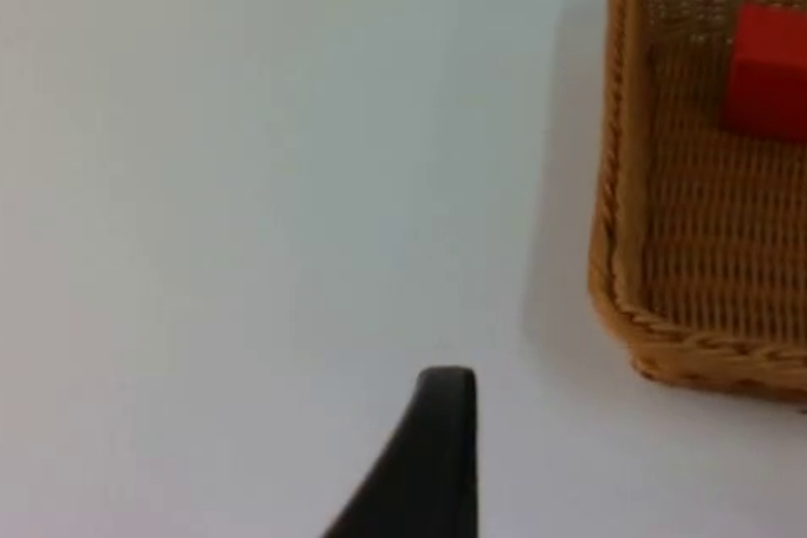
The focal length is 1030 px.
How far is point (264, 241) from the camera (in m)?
0.517
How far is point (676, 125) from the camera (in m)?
0.566
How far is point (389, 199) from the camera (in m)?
0.538
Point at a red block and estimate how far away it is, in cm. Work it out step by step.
Pixel: (782, 76)
Edges: (772, 139), (792, 11)
Size in the image = sqrt((792 - 772)**2 + (139 - 11)**2) = 130 px
Actual size ~ 6.8 cm
Distance from the camera = focal length * actual size / size in the image = 1030 * 6.8 / 130 = 53.9 cm
